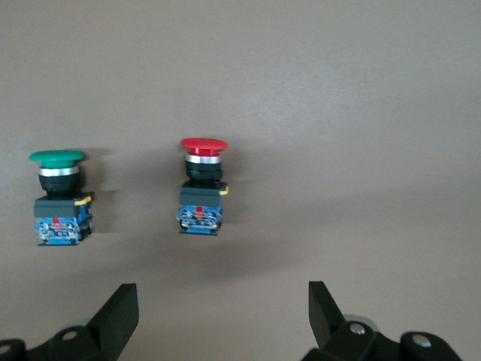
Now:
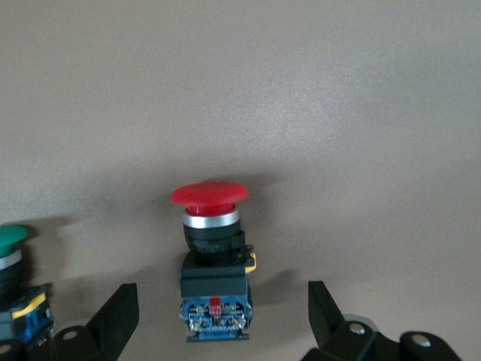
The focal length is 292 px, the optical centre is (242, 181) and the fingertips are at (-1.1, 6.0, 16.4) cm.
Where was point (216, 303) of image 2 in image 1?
[199, 210]
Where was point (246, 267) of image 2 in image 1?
[220, 191]
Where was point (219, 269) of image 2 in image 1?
[204, 190]
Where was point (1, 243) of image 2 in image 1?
[67, 158]
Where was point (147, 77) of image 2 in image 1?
[172, 63]
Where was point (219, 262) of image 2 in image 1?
[204, 185]
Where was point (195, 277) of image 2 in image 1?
[189, 193]
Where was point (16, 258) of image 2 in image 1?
[76, 170]
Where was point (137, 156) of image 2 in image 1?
[160, 115]
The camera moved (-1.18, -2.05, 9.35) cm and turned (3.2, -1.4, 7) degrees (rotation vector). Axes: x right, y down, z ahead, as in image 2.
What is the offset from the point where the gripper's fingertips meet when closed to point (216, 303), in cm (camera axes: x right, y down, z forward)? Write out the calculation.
Same point in image 1: (199, 210)
Lens distortion: small
Corrected for the turn = (199, 210) rotated by (-3.2, 1.4, -7) degrees = (211, 231)
Disparity in y = 231 - 303 = -72 px
Pixels from centre = 231 - 181 = 50 px
Depth = (focal length * move down - pixels from centre * move ahead) / disparity = (292 * (-2.05) - 50 * 9.35) / (-72) = (-598.6 - 467.5) / (-72) = -1066.1 / (-72) = 14.8 cm
Right of the camera = (x - centre x) * depth / focal length = (216 - 242) * 14.8 / 292 = -1.3 cm
Down from the camera = (y - centre y) * depth / focal length = (303 - 181) * 14.8 / 292 = 6.2 cm
From the fingertips = (right, down, depth) - fingertips = (-1.3, 6.2, 14.8) - (-1.1, 6.0, 16.4) = (-0.2, 0.2, -1.6) cm
Between the fingers? yes
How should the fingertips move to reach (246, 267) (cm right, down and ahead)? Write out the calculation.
Same point in image 1: (220, 191)
Lens distortion: small
Corrected for the turn = (220, 191) rotated by (-3.2, 1.4, -7) degrees = (229, 209)
Disparity in y = 209 - 267 = -58 px
Pixels from centre = 209 - 181 = 28 px
Depth = (focal length * move down - pixels from centre * move ahead) / disparity = (292 * (-2.05) - 28 * 9.35) / (-58) = (-598.6 - 261.8) / (-58) = -860.4 / (-58) = 14.8 cm
Right of the camera = (x - centre x) * depth / focal length = (246 - 242) * 14.8 / 292 = 0.2 cm
Down from the camera = (y - centre y) * depth / focal length = (267 - 181) * 14.8 / 292 = 4.4 cm
From the fingertips = (right, down, depth) - fingertips = (0.2, 4.4, 14.8) - (-1.1, 6.0, 16.4) = (1.3, -1.6, -1.6) cm
Between the fingers? maybe
